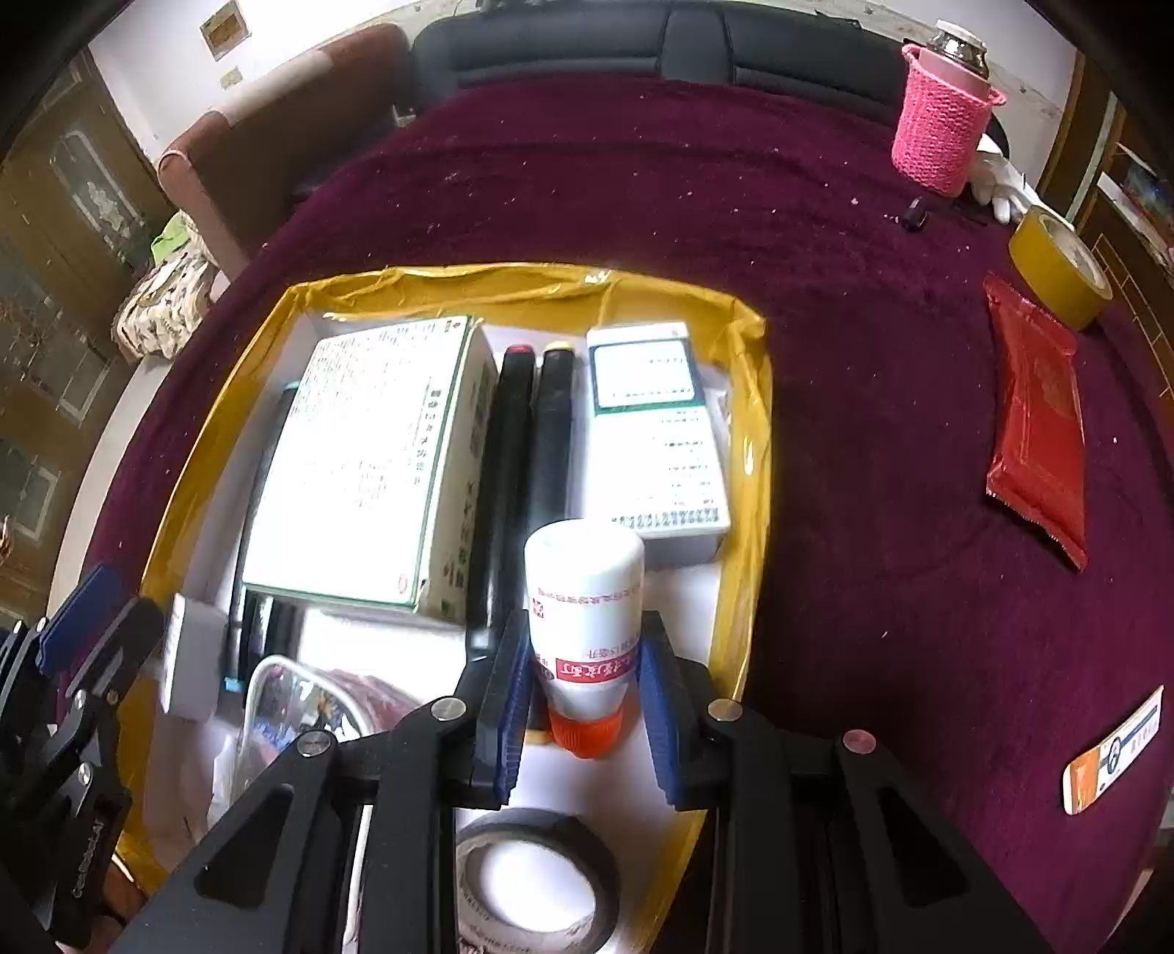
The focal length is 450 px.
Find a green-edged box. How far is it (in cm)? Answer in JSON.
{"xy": [367, 456], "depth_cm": 12.9}
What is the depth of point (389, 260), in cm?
24.5
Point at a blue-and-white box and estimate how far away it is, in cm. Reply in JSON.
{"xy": [654, 426], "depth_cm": 13.1}
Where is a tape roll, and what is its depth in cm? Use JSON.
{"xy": [529, 881], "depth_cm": 11.2}
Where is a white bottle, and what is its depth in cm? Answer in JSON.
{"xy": [588, 588], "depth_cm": 9.2}
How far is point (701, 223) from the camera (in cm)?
22.3
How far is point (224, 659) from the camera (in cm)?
13.9
